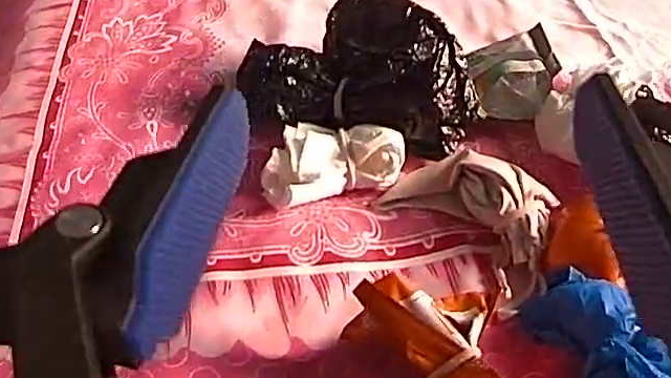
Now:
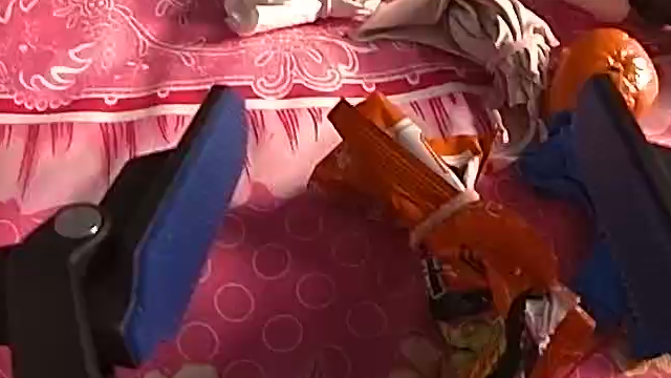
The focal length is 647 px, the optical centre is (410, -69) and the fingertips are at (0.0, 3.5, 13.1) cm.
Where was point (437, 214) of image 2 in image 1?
[445, 366]
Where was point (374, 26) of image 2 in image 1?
[394, 196]
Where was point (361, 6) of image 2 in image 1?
[382, 180]
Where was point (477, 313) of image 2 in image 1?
out of view
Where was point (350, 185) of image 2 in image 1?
[373, 341]
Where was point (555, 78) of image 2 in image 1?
[554, 237]
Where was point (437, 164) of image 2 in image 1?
[444, 326]
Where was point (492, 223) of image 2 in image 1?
[486, 377]
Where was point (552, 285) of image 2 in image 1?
out of view
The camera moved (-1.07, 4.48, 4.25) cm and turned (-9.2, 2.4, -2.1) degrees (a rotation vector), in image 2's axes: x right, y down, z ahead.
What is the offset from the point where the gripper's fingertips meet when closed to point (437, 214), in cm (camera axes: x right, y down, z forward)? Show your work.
Match in image 1: (445, 366)
Lens distortion: large, but it has little effect on this depth
Corrected for the turn = (445, 366) rotated by (9.2, -2.4, 2.1) degrees = (403, 229)
Parallax in x = 403 - 437 = -34 px
Pixels from centre = 403 - 410 = -7 px
Depth = (focal length * move right - pixels from centre * move ahead) / parallax = (647 * (-1.07) - (-7) * 4.25) / (-34) = (-692.29 - (-29.75)) / (-34) = -662.54 / (-34) = 19.5 cm
Right of the camera ≈ 0.9 cm
Down from the camera ≈ 9.1 cm
From the fingertips = (right, down, depth) - fingertips = (0.9, 9.1, 19.5) - (0.0, 3.5, 13.1) = (0.9, 5.6, 6.4) cm
Would closing now pinch that exact spot? no
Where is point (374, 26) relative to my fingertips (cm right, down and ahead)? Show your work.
Match in image 1: (394, 196)
Lens distortion: too large to triangulate
Depth ≈ 31.8 cm
Right of the camera = (x - centre x) * depth / focal length = (374 - 410) * 31.8 / 647 = -1.8 cm
Down from the camera = (y - centre y) * depth / focal length = (26 - (-69)) * 31.8 / 647 = 4.7 cm
From the fingertips = (right, down, depth) - fingertips = (-1.8, 4.7, 31.8) - (0.0, 3.5, 13.1) = (-1.8, 1.2, 18.7) cm
Would closing now pinch that exact spot? no
